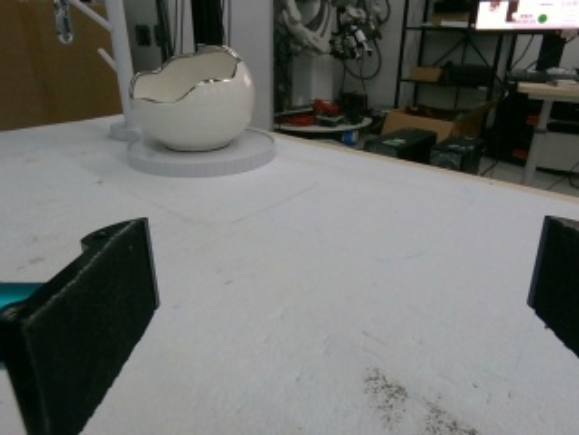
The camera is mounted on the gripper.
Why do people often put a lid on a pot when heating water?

A lid keeps the heat in, so the water boils faster.

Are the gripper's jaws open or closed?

They are open.

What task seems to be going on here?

Unclear, perhaps reaching toward the white container.

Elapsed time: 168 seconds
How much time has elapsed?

The elapsed time is 168 seconds.

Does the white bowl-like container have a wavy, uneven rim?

Yes, it does.

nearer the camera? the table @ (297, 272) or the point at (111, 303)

the point at (111, 303)

